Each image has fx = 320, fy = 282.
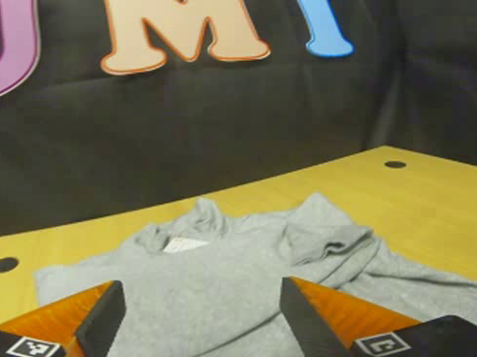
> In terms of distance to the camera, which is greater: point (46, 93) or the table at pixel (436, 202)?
table at pixel (436, 202)
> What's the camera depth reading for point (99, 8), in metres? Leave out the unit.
0.427
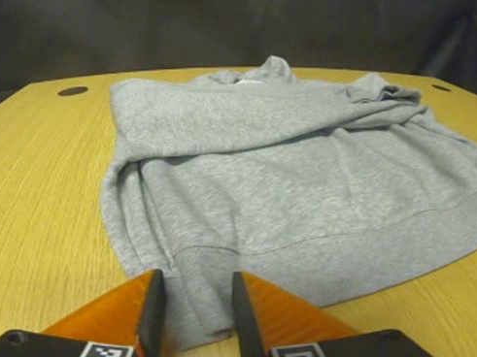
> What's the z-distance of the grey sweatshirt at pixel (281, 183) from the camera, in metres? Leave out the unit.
0.212
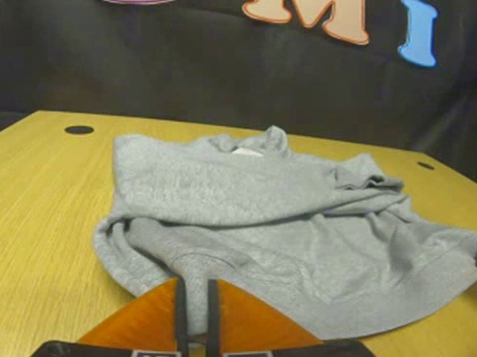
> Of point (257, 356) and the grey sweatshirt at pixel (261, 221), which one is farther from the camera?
grey sweatshirt at pixel (261, 221)
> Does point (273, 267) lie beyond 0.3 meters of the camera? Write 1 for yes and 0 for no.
0
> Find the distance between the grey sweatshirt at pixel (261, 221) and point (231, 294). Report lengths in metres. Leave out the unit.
0.153
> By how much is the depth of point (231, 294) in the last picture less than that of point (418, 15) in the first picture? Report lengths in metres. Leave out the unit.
0.524
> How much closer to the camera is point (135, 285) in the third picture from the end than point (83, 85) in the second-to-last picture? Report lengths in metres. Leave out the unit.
0.170
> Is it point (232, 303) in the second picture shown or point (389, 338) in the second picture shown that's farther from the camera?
point (232, 303) in the second picture shown
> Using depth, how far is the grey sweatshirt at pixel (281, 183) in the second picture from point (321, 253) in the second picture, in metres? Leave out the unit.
0.067
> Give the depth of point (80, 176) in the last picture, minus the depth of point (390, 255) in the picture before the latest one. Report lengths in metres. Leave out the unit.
0.177
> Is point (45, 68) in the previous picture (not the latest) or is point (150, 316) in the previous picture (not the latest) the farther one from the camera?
point (45, 68) in the previous picture (not the latest)
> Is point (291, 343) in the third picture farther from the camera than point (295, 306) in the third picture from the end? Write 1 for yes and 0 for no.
0
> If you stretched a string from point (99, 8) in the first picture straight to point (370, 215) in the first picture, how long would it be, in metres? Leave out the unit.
0.632
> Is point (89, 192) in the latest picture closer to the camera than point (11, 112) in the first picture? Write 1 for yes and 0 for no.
1
